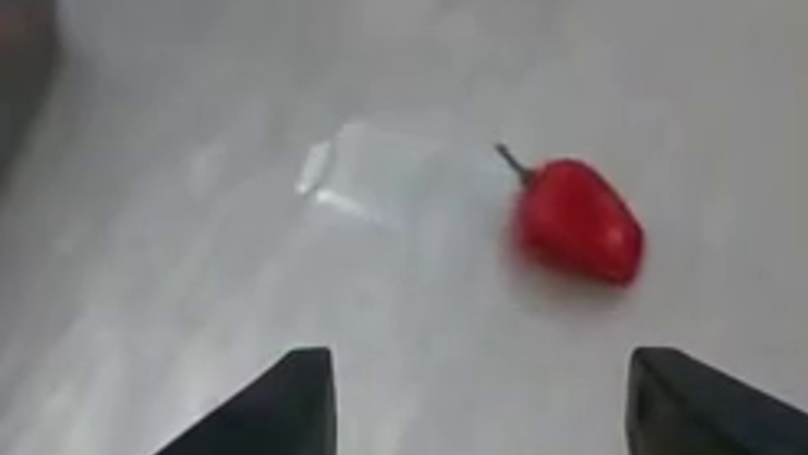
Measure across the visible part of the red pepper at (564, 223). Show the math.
Real span ≈ 2.9 cm
Opposite edges: (553, 265), (582, 161)
Apparent span = √((582 - 553)² + (265 - 161)²) = 108 px
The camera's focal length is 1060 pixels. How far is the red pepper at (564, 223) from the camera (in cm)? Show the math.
Depth = focal length × real span / apparent span = 1060 × 2.9 / 108 = 28.5 cm
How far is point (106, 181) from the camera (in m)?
0.296
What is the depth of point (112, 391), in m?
0.268
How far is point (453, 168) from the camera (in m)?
0.309
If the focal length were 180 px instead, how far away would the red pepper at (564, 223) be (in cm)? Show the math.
Depth = focal length × real span / apparent span = 180 × 2.9 / 108 = 4.8 cm
